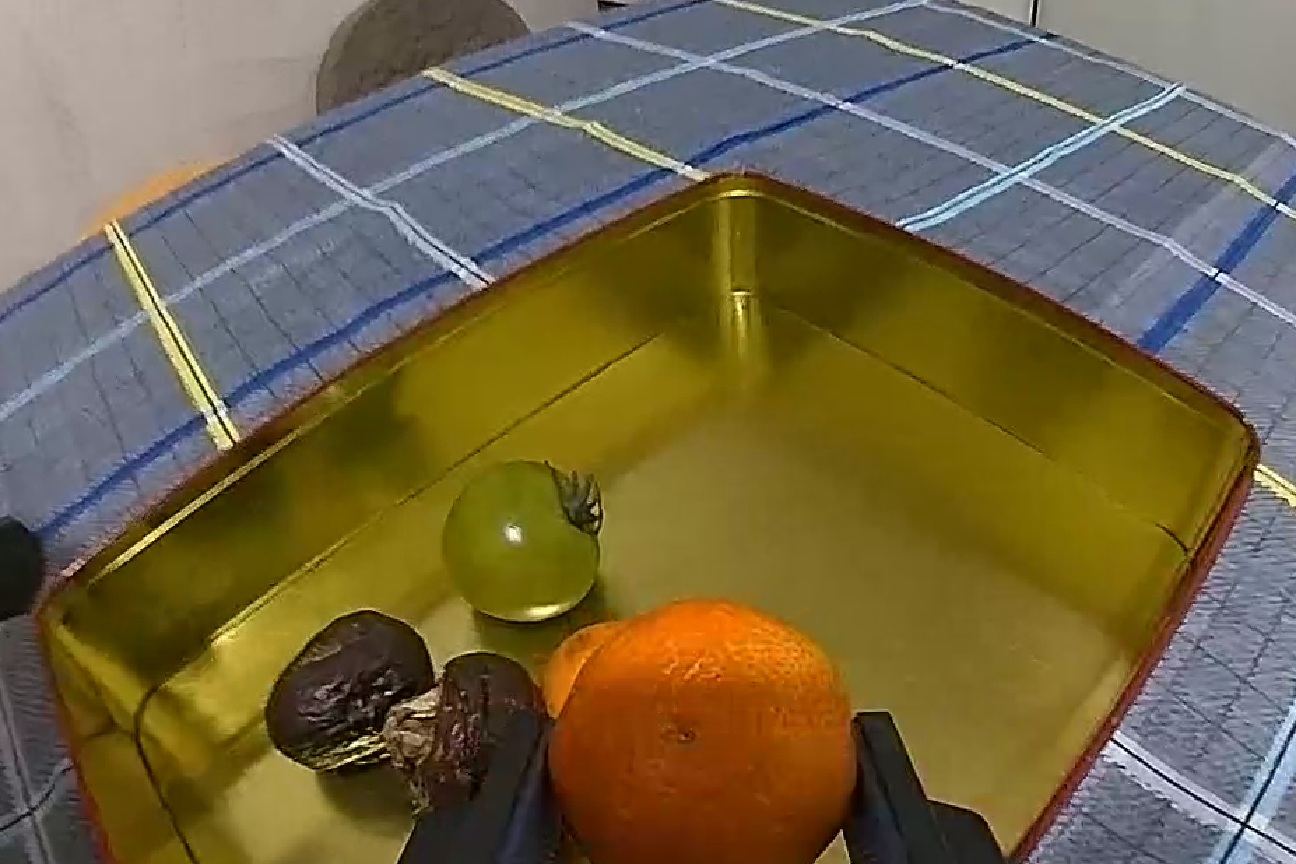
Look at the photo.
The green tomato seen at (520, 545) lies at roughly 7 in from the camera.
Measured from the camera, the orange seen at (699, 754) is 4 in away.
